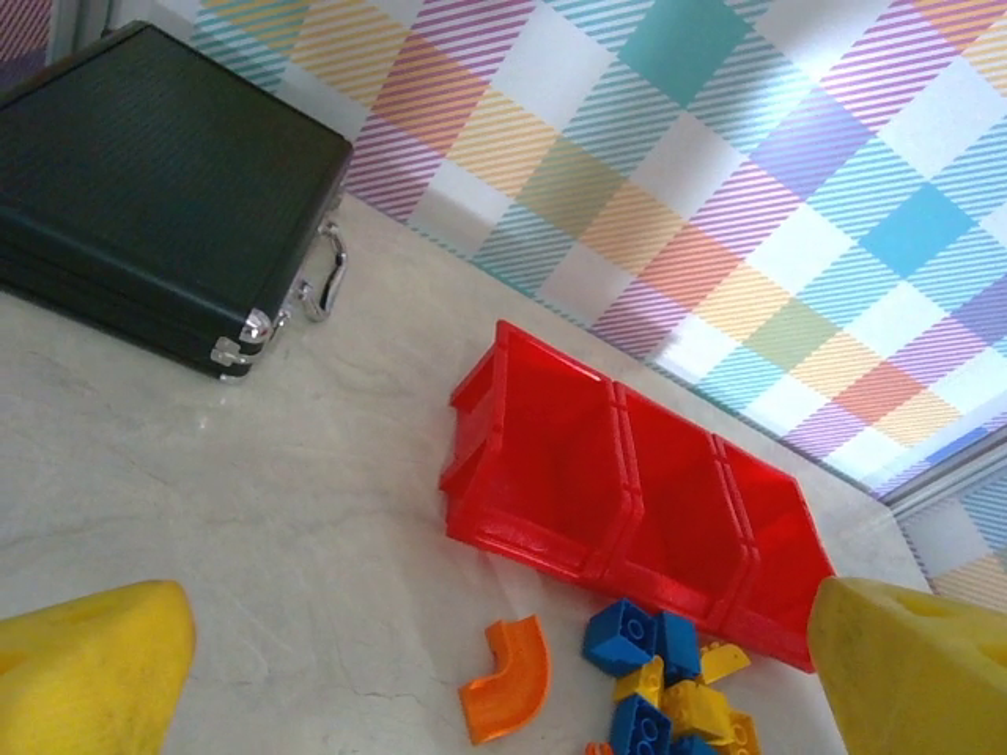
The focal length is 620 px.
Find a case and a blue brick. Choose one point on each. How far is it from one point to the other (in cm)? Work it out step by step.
Case: at (169, 195), depth ≈ 40.3 cm
Blue brick: at (620, 637), depth ≈ 41.2 cm
Difference across the image ≈ 41.9 cm
Depth difference = 41.2 − 40.3 = 0.9 cm
Straight-line distance = √(difference across the image² + depth difference²) = √(41.9² + 0.9²) = 41.9 cm
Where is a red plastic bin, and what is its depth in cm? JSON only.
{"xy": [537, 480], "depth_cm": 52.5}
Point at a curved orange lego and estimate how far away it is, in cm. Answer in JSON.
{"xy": [501, 700], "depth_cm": 36.7}
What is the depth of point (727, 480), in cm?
54.7
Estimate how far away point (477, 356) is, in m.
0.595
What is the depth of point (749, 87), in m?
0.595
